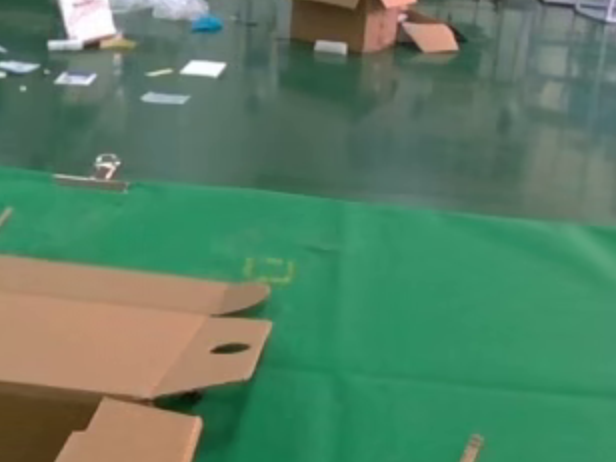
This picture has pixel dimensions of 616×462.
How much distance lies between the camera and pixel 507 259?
0.68 metres

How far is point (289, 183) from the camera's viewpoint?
266.6cm

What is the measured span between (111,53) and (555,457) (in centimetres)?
366.2

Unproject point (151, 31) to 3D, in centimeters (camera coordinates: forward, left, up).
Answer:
(416.0, 84.1, 107.3)

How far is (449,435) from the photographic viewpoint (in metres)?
0.47

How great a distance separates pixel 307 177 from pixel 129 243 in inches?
81.64

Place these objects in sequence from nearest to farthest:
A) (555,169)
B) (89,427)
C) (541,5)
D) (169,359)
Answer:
(89,427)
(169,359)
(555,169)
(541,5)

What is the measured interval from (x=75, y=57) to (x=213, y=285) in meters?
3.40

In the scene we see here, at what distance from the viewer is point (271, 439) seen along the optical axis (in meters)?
0.46

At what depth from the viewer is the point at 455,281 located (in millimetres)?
637

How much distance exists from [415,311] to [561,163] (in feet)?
8.46

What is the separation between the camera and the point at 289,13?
4660 millimetres

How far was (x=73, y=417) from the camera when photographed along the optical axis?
0.40 m

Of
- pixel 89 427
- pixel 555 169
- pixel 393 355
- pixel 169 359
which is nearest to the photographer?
pixel 89 427

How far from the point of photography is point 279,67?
3774 mm

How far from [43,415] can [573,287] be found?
42.7cm

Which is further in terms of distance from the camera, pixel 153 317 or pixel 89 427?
pixel 153 317

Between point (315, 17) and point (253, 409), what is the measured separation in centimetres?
384.2

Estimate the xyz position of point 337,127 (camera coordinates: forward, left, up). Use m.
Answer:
(3.152, -0.117, 0.420)

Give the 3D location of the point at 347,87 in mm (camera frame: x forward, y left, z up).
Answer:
(3626, -181, 671)

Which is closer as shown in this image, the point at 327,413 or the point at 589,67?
the point at 327,413

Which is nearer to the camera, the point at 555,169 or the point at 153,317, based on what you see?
the point at 153,317

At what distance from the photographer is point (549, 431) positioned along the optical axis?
1.580ft
